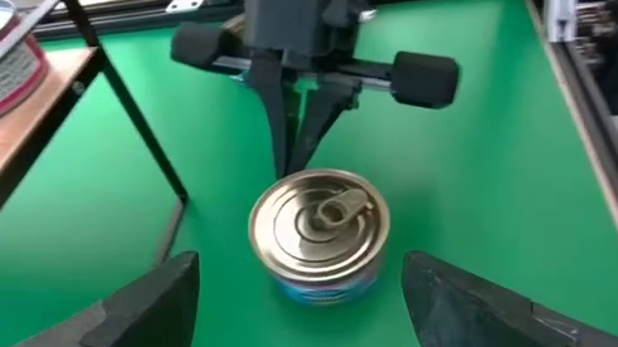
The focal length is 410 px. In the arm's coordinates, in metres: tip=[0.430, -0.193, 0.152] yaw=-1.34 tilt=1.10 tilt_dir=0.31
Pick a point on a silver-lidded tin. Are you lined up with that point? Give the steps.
Silver-lidded tin: pixel (319, 225)
Where the gripper would land, going straight down: below the picture
Error right in the picture ≈ 0.006 m
Error up in the picture ≈ 0.094 m
Picture right, in the arm's axes = (cos(yaw), sin(yaw)) = (cos(-1.34), sin(-1.34)) = (0.229, -0.973)
Picture up, in the arm's axes = (-sin(yaw), cos(yaw)) = (0.973, 0.229)
Move = error right × picture right + error up × picture up = 0.006 × (0.229, -0.973) + 0.094 × (0.973, 0.229) = (0.093, 0.016) m
Target = tip + move = (0.430, -0.193) + (0.093, 0.016) = (0.523, -0.177) m
Length of the move = √(0.093² + 0.016²) = 0.094 m
Lined up (within 0.02 m)? 0.094 ≥ 0.02, so no
